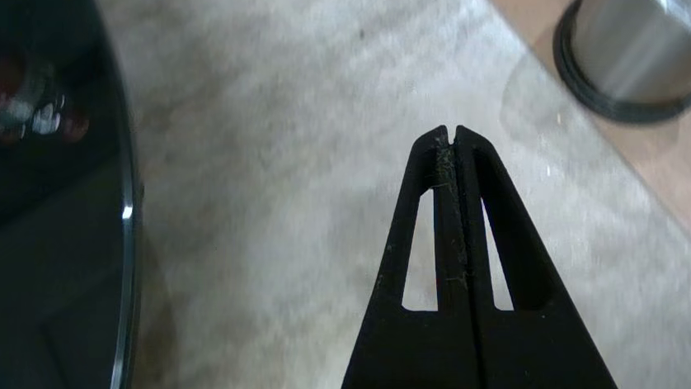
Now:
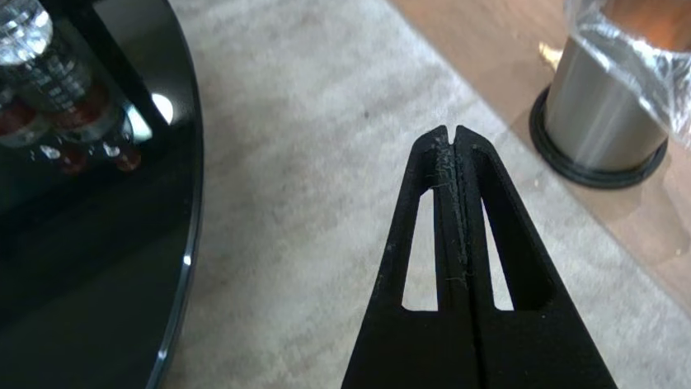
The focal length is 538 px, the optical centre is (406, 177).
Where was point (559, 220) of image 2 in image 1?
[583, 163]
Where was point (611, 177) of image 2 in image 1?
[645, 111]
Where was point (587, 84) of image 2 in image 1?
[630, 8]
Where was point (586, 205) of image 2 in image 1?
[615, 144]
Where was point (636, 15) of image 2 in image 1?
out of view
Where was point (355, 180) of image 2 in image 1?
[351, 116]
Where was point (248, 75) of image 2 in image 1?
out of view
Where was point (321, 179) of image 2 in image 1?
[312, 115]
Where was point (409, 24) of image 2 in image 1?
out of view
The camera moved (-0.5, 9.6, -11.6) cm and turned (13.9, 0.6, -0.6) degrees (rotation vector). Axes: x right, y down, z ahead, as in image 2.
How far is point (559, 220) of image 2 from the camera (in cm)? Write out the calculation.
Match in image 1: (583, 163)
Lens distortion: small
With the camera's turn undone = (583, 163) rotated by (-13.9, -0.6, 0.6) degrees = (580, 297)
Shift in y = 297 − 220 = 77 px
Pixels from centre = 297 − 177 = 120 px
Depth = (focal length × move down − pixels from centre × move ahead) / shift = (538 × 9.6 − 120 × (-11.6)) / 77 = (5164.8 − (-1392)) / 77 = 6556.8 / 77 = 85.2 cm
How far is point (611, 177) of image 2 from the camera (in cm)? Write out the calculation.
Match in image 1: (645, 111)
Lens distortion: small
With the camera's turn undone = (645, 111) rotated by (-13.9, -0.6, 0.6) degrees = (638, 245)
Shift in y = 245 − 177 = 68 px
Pixels from centre = 245 − 177 = 68 px
Depth = (focal length × move down − pixels from centre × move ahead) / shift = (538 × 9.6 − 68 × (-11.6)) / 68 = (5164.8 − (-788.8)) / 68 = 5953.6 / 68 = 87.6 cm
